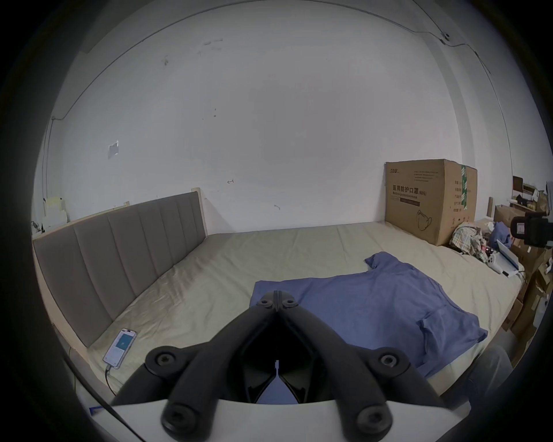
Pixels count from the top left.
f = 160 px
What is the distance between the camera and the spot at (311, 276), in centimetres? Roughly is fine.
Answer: 60 cm.
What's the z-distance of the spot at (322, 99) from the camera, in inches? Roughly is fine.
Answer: 39 in.
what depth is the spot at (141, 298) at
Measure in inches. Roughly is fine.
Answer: 18 in.
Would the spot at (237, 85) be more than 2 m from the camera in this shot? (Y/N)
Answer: N.
